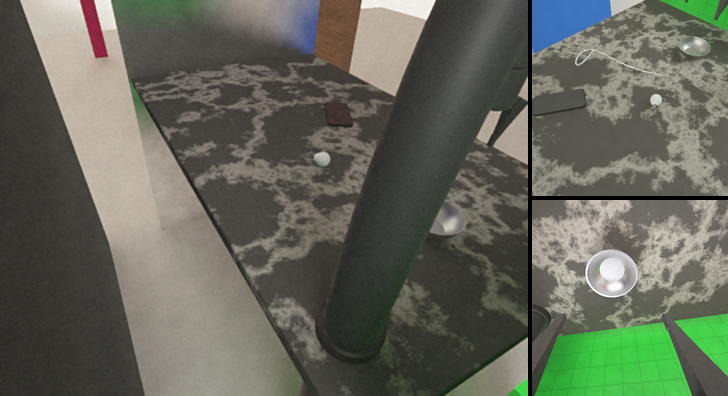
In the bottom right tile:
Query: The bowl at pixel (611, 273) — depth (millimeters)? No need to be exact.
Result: About 261 millimeters.
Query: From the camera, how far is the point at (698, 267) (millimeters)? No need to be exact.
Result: About 281 millimeters.
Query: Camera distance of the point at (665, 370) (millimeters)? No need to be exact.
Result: About 320 millimeters.
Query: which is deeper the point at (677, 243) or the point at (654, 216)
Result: The point at (677, 243).
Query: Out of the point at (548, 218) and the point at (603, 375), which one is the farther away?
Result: The point at (603, 375).
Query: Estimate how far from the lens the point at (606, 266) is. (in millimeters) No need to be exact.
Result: About 250 millimeters.
